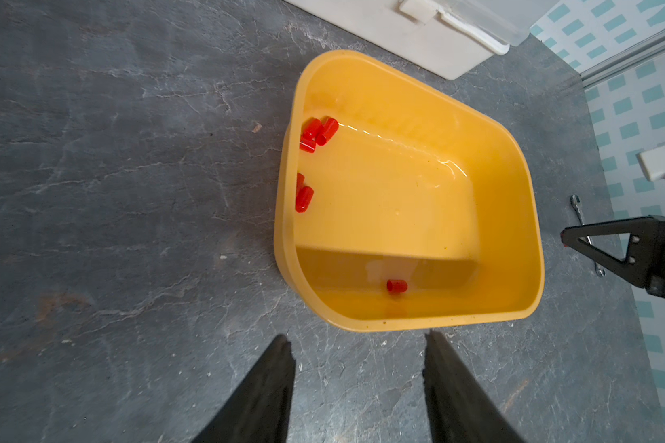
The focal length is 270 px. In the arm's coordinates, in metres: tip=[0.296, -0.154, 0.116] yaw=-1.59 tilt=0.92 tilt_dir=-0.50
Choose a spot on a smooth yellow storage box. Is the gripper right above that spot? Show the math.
Smooth yellow storage box: pixel (421, 212)
Spot straight below the gripper: (272, 323)
Gap right in the picture ≈ 0.136 m
Gap up in the picture ≈ 0.088 m
Picture right, in the arm's axes = (cos(yaw), sin(yaw)) = (cos(-1.59), sin(-1.59)) = (-0.019, -1.000)
Picture up, in the arm's axes = (-sin(yaw), cos(yaw)) = (1.000, -0.019)
Move = gap right × picture right + gap up × picture up = 0.136 × (-0.019, -1.000) + 0.088 × (1.000, -0.019) = (0.085, -0.138) m
Goal = tip + move = (0.296, -0.154) + (0.085, -0.138) = (0.381, -0.292) m
Distance to move = √(0.085² + (-0.138)²) = 0.162 m
Lined up (within 0.02 m)? 0.162 ≥ 0.02, so no
